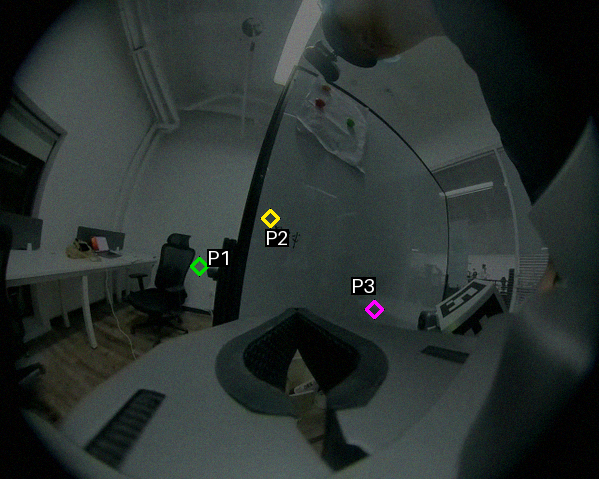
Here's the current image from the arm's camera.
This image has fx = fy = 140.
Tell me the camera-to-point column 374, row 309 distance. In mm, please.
339

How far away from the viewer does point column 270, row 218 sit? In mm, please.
233

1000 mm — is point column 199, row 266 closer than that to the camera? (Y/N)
N

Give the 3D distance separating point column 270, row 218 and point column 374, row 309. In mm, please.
360

